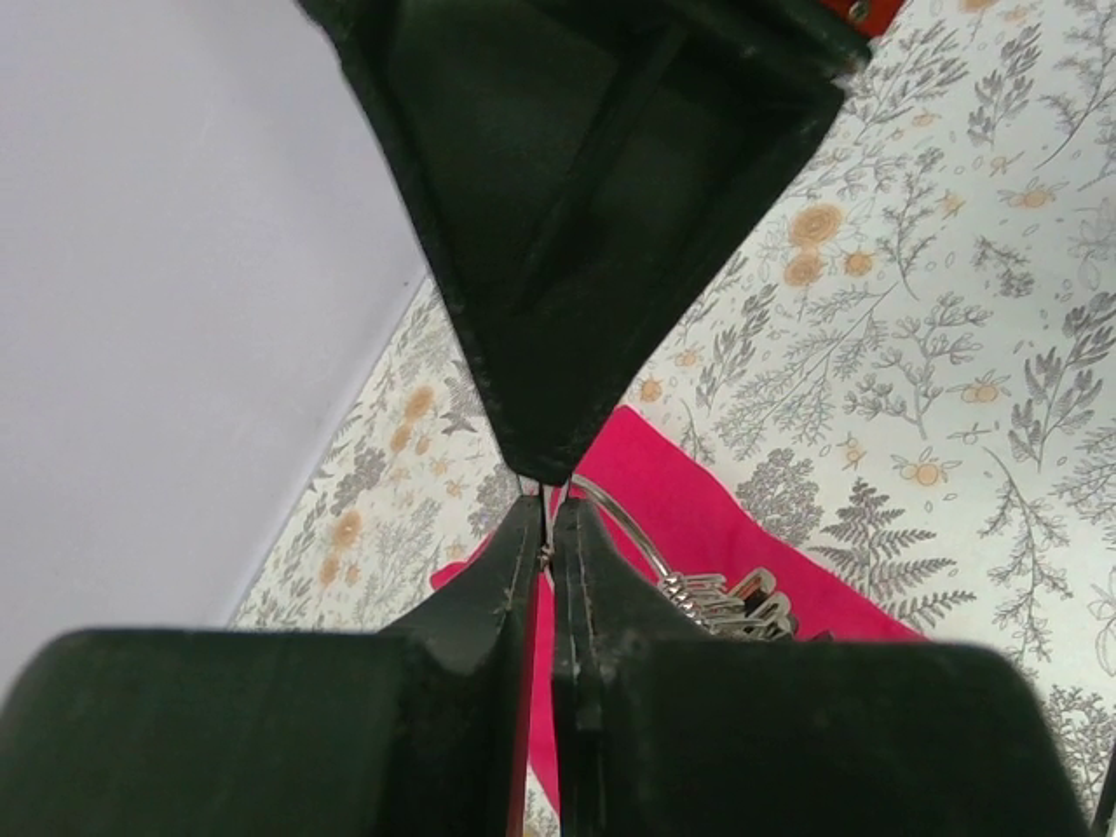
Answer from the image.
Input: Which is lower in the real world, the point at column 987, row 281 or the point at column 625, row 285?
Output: point at column 987, row 281
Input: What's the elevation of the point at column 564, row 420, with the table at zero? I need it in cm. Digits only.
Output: 31.7
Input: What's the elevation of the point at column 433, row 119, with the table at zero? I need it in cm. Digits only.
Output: 36.2
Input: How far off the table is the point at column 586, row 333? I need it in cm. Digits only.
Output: 32.6
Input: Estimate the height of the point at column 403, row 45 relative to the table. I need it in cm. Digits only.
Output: 37.0
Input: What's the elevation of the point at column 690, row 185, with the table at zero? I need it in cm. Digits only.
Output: 33.3
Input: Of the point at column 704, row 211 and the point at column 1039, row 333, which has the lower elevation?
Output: point at column 1039, row 333
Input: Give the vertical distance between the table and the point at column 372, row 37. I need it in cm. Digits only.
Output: 37.4
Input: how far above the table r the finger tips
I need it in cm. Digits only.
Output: 28.7
